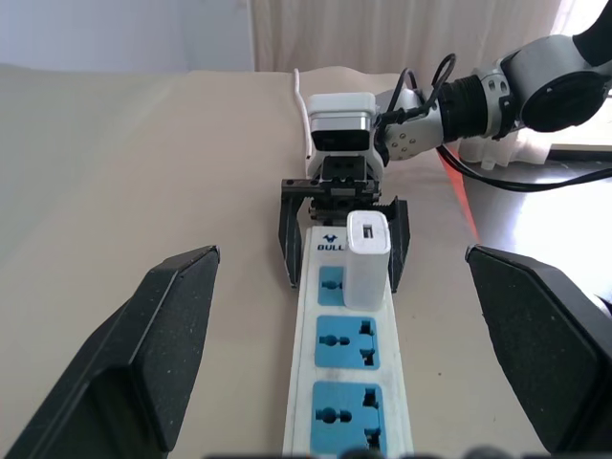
- 4 cm of clearance, enough for the charger?
- yes
- Report the longest visible dimension of the charger. Tell me briefly.
- 5.7 cm end to end.
